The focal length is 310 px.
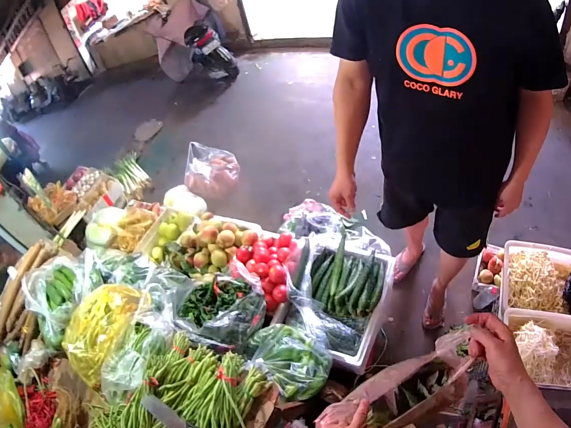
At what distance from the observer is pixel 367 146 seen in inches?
69.83

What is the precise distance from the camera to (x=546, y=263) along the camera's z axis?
0.81 metres

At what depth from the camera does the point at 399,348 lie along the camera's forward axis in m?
1.34

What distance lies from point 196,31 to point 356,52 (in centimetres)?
311.8

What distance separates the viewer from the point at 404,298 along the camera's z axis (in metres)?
1.45

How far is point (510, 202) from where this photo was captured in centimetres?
69.6

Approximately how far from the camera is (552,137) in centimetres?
162.8

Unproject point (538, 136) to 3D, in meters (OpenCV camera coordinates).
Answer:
(0.624, -0.216, 0.572)

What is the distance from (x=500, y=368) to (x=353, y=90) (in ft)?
2.28

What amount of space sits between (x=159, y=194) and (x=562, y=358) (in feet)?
8.99

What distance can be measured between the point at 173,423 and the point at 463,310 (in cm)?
139.7

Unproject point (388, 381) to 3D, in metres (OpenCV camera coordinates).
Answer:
(0.181, 0.317, 0.497)

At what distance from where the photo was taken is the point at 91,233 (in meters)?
1.70

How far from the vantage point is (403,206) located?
3.007 ft

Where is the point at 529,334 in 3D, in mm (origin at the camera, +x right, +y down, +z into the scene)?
(736, 375, 676)

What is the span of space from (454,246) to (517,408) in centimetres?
73.2

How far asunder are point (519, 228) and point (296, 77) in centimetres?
238.5

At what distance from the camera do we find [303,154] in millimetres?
2141
